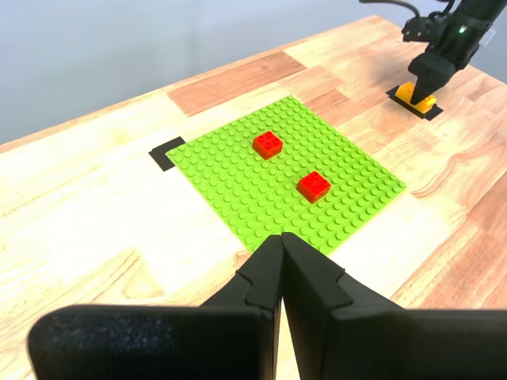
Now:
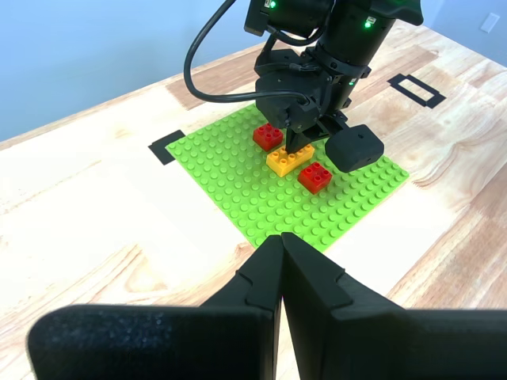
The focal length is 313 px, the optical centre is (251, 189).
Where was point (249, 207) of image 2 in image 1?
[247, 214]
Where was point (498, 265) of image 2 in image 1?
[494, 277]
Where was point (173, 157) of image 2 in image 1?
[173, 164]
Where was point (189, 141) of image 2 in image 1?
[189, 148]
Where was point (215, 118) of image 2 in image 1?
[216, 125]
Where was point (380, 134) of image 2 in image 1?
[379, 145]
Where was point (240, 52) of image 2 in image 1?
[241, 61]
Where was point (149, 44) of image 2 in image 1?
[151, 51]
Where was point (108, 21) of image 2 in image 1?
[111, 27]
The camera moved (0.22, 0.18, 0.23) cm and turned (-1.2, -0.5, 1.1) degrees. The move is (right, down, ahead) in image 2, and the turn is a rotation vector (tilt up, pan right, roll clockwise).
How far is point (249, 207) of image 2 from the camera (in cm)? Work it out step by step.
In image 1: (247, 214)
Lens distortion: small
With the camera's turn undone = (247, 214) rotated by (1.2, 0.5, -1.1) degrees = (250, 207)
Parallax in x = 250 − 249 = 1 px, too small to triangulate
Estimated depth ≈ 40.0 cm
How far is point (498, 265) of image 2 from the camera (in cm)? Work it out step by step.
In image 1: (494, 277)
Lens distortion: small
With the camera's turn undone = (494, 277) rotated by (1.2, 0.5, -1.1) degrees = (499, 266)
Parallax in x = 499 − 498 = 1 px, too small to triangulate
Estimated depth ≈ 38.2 cm
